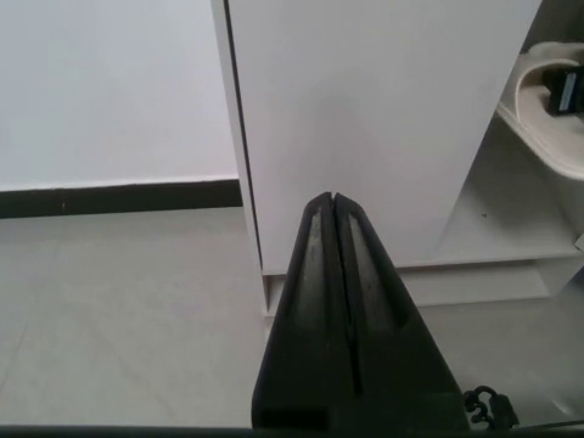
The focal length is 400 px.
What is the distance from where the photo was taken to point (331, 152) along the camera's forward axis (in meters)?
0.358

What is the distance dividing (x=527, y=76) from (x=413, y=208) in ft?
0.530

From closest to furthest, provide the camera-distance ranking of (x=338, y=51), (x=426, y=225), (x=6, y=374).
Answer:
(x=338, y=51) < (x=426, y=225) < (x=6, y=374)

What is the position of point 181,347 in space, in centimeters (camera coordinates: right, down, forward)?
(-15.6, 18.2, 56.6)

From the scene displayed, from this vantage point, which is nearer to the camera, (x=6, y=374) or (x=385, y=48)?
(x=385, y=48)

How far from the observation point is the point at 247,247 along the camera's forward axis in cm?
66.4

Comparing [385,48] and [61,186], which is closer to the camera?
[385,48]

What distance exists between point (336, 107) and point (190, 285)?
406 mm

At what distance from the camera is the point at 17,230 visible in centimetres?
68.7

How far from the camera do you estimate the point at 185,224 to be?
27.22 inches

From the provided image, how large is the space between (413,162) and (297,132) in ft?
0.379

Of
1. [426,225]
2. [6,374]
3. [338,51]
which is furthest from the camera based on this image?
[6,374]

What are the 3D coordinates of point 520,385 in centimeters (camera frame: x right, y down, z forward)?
(31.4, 22.9, 53.8)

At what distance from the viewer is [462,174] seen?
15.31 inches

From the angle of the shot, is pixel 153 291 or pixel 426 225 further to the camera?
pixel 153 291

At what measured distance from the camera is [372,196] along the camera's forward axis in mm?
404

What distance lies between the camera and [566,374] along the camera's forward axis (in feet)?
1.793

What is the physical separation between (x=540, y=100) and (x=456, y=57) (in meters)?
0.123

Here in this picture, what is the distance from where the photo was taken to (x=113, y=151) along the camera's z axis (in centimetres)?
62.3

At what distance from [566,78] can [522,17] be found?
0.316ft

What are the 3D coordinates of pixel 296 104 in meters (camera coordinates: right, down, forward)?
(0.003, -0.091, 0.318)

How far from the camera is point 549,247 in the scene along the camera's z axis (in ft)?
1.670

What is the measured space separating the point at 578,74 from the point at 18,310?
753 millimetres
